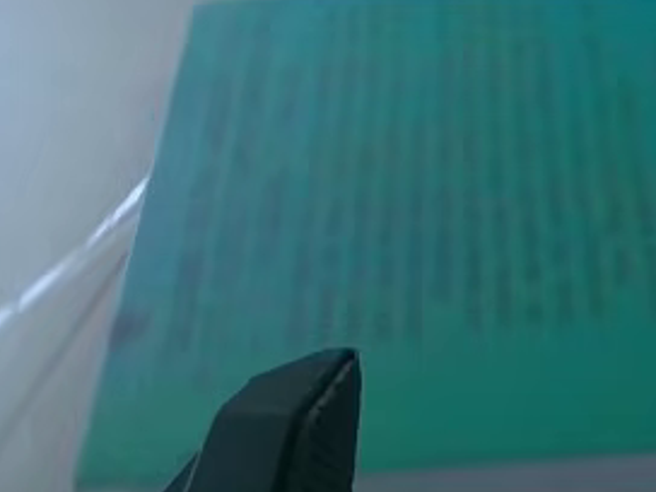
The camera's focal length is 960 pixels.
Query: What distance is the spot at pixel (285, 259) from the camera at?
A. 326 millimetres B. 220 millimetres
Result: B. 220 millimetres
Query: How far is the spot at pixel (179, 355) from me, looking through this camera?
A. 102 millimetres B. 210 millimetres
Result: B. 210 millimetres
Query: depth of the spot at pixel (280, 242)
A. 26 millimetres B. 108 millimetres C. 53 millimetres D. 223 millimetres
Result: D. 223 millimetres
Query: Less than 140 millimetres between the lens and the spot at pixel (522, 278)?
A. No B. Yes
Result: A. No
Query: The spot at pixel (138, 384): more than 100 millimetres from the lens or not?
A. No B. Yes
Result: B. Yes
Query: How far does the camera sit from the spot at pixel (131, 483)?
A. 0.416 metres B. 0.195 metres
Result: B. 0.195 metres
